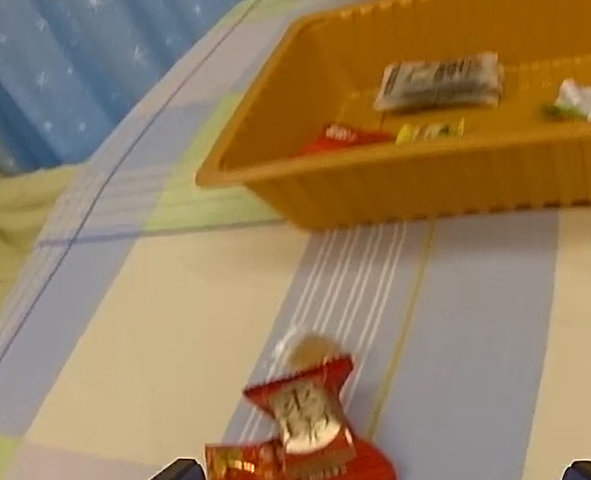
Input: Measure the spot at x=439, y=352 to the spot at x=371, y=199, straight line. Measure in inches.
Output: Close to 3.8 in.
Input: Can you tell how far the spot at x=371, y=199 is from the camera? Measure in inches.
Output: 14.0 in, roughly.
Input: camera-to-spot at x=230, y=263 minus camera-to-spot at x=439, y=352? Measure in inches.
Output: The spot at x=230, y=263 is 4.5 in farther back.
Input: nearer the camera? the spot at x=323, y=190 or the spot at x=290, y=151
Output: The spot at x=323, y=190 is the nearer one.
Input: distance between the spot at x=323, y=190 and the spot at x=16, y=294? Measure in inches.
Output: About 11.6 in.
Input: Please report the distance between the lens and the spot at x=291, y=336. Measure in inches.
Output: Around 13.8 in.
